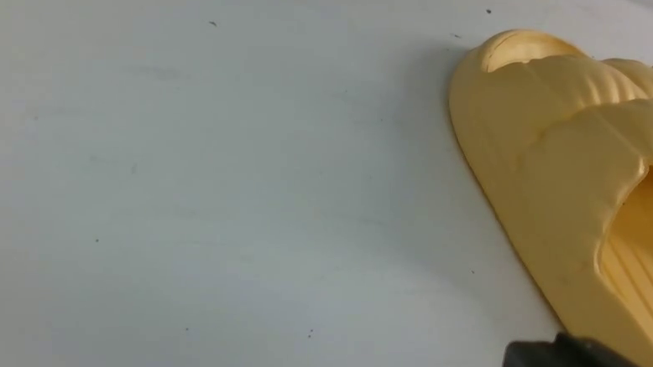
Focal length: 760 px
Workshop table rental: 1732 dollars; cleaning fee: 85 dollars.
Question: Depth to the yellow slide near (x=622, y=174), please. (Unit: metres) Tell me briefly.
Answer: Approximately 0.276m.

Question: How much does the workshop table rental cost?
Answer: The workshop table rental costs 1732 dollars.

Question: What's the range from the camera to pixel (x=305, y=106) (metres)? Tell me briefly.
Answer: That's 0.323m.

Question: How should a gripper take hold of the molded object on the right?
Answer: Gently, by an edge

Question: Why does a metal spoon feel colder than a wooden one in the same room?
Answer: Metal conducts heat away from your hand faster than wood does.

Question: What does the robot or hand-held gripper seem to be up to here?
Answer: The gripper seems to be near a molded yellowish object on a pale surface, perhaps to pick it up or move it.

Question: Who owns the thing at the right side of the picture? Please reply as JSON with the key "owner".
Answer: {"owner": "can't tell from the photo"}

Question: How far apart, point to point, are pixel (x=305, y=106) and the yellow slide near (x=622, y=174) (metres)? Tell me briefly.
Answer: 0.124m or so.

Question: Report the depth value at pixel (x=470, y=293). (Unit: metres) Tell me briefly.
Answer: Somewhere near 0.284m.

